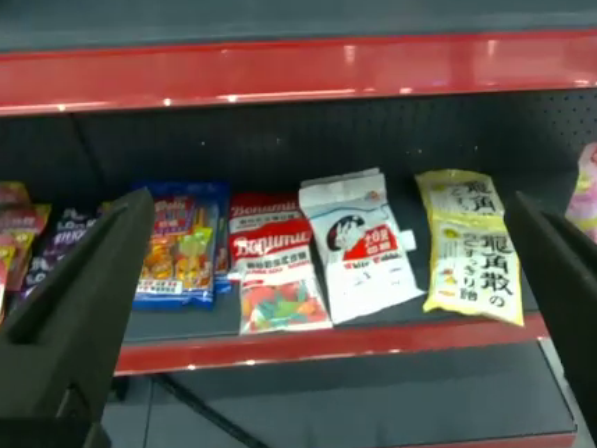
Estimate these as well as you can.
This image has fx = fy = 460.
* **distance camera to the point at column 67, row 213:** 75.4 cm
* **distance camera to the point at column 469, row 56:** 32.6 cm
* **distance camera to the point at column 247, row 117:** 70.8 cm
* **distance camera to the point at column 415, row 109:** 72.5 cm
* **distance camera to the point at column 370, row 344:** 63.9 cm
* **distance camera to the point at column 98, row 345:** 9.1 cm
